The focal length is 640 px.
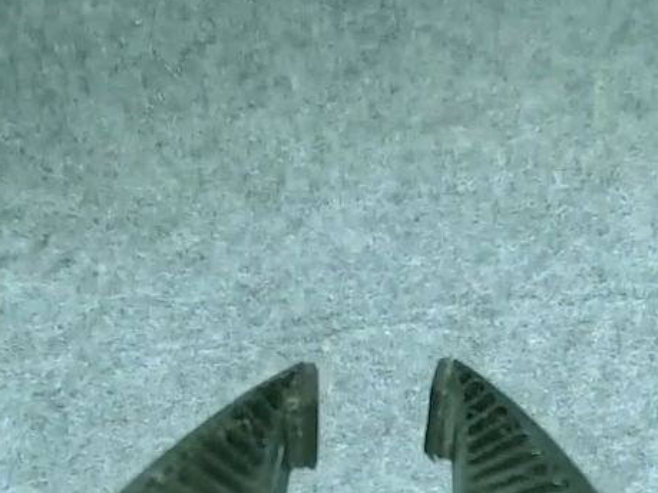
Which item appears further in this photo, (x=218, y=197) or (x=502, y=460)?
(x=218, y=197)

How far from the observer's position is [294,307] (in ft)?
0.865

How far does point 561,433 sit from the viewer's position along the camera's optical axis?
0.256 meters

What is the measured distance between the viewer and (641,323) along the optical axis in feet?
0.839

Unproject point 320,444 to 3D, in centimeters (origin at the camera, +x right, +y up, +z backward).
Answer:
(-0.3, -8.1, -26.1)

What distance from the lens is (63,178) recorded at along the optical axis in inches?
10.42

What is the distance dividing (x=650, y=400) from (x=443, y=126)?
5.49 inches

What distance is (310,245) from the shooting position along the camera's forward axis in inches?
10.39

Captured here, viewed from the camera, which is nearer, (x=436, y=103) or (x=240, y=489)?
(x=240, y=489)

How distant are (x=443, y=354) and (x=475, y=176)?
0.073 m

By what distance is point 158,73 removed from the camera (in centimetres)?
26.5

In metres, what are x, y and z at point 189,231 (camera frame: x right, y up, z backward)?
(-0.056, 0.006, -0.265)

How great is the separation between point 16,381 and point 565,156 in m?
0.236

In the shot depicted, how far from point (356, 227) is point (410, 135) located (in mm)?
43

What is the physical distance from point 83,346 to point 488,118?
18.5 cm

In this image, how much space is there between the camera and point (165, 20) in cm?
26.6

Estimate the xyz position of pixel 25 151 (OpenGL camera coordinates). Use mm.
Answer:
(-120, 38, -265)

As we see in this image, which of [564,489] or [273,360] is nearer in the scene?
[564,489]

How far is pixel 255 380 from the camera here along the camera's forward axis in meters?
0.262

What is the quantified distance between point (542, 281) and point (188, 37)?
0.567ft

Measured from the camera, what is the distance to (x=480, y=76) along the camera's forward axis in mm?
261
